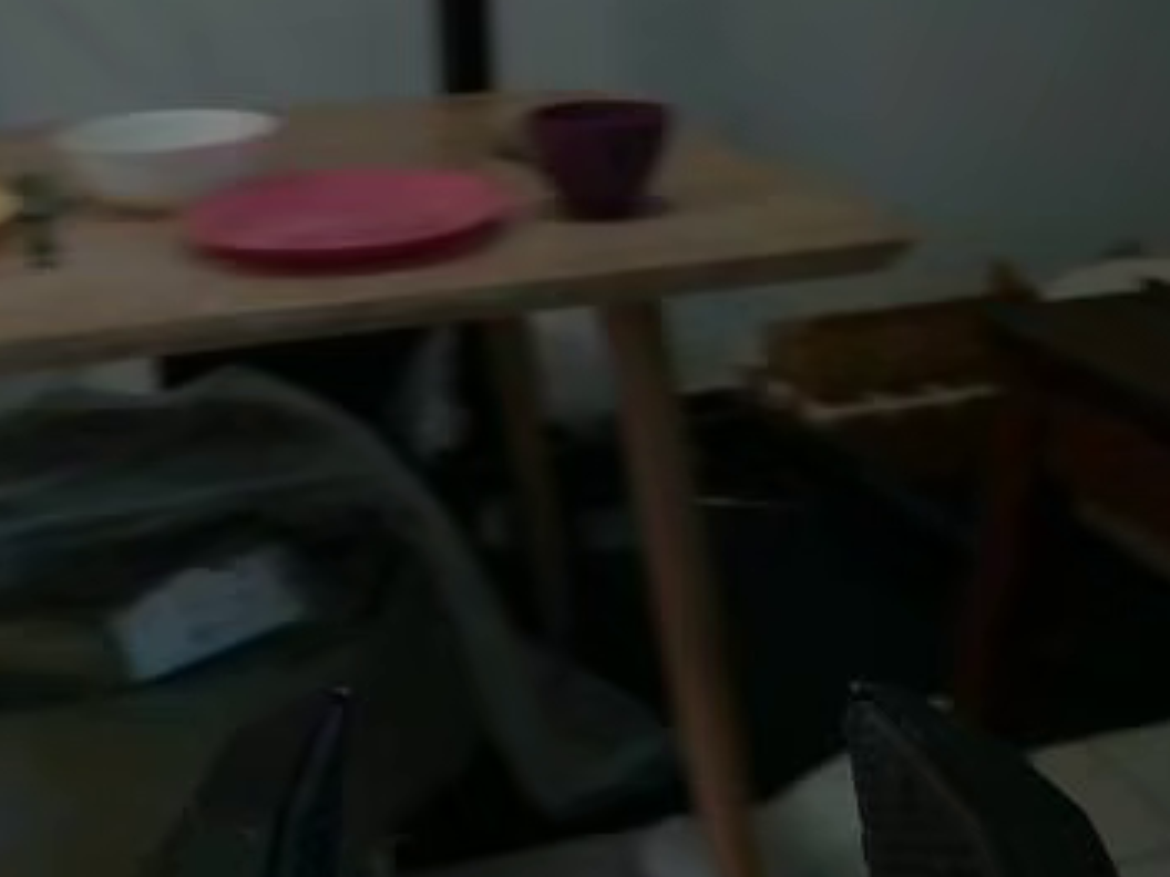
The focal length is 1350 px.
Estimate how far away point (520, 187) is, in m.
0.87
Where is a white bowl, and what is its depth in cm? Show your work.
Position in the image: (171, 154)
Edges: (68, 159), (264, 159)
Span in the image = 264 - 68 = 196 px
Real span: about 12.5 cm
Distance from the camera = focal length * real span / span in the image = 1350 * 12.5 / 196 = 86.1 cm
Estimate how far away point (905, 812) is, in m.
0.09
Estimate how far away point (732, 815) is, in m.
0.93
